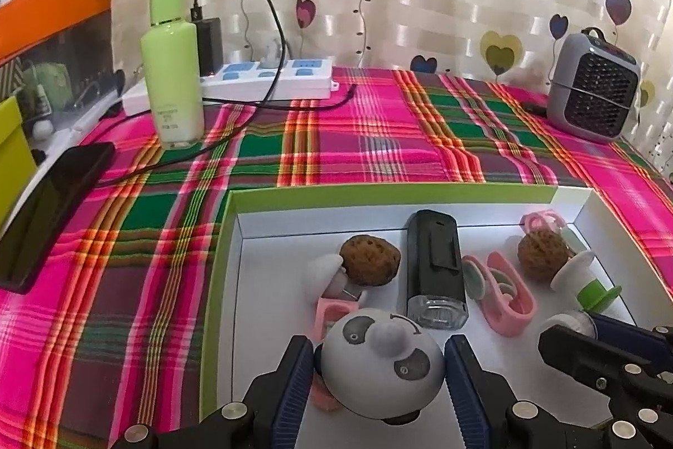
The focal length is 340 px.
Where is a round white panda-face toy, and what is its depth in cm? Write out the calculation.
Pixel: (381, 371)
Endpoints: (321, 352), (442, 379)
Size in pixels = √((442 − 321)² + (379 − 352)²) = 124 px
True size ≈ 4.3 cm
Distance from the camera = focal length × true size / size in pixels = 340 × 4.3 / 124 = 11.8 cm
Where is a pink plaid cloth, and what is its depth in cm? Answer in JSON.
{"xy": [323, 145], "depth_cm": 26.6}
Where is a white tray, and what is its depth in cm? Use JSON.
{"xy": [490, 198], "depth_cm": 20.2}
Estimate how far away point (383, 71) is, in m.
0.43
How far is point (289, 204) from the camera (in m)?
0.18
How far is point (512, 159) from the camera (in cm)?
28.4
